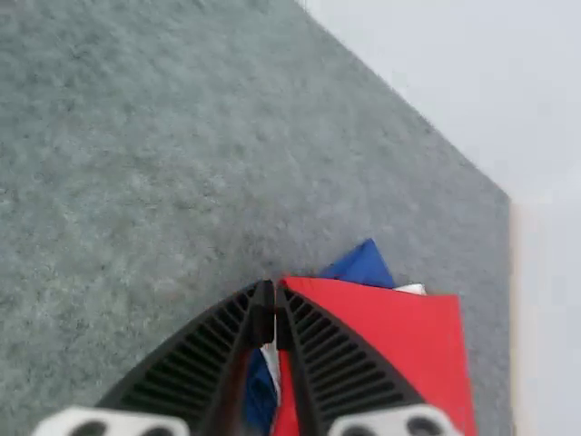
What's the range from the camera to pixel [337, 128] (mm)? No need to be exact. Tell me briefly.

About 391 mm from the camera.

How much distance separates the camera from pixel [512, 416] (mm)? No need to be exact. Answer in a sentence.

It's about 433 mm away.

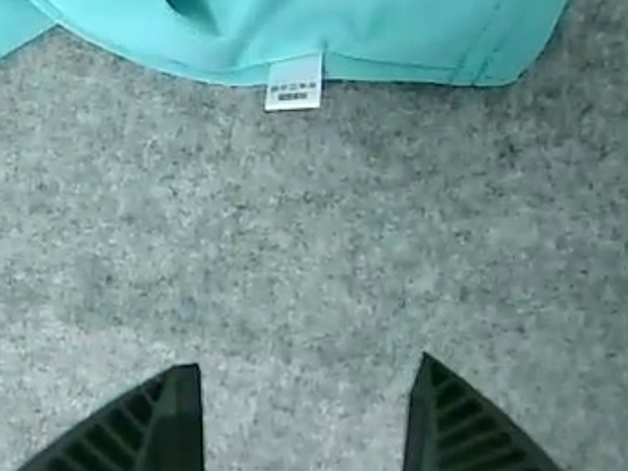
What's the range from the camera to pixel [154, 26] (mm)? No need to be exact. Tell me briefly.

About 178 mm from the camera.

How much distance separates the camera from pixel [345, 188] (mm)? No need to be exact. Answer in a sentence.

It's about 217 mm away.

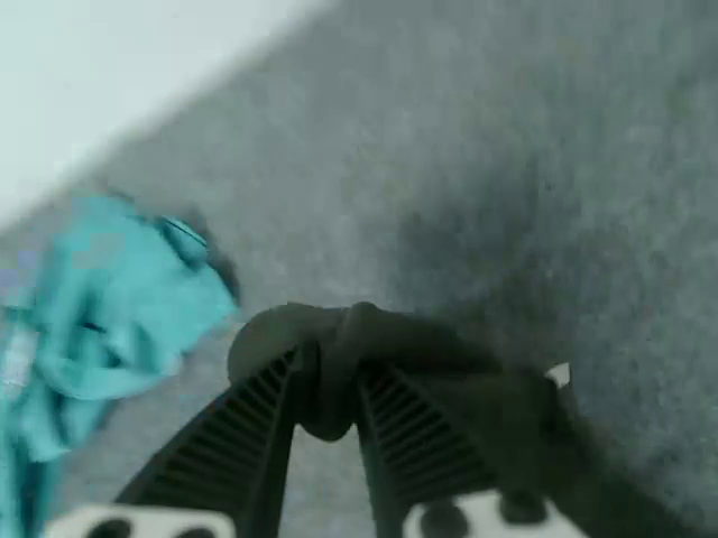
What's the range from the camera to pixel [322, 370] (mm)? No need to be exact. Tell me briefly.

About 124 mm from the camera.

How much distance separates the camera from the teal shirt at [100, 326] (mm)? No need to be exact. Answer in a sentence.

It's about 359 mm away.

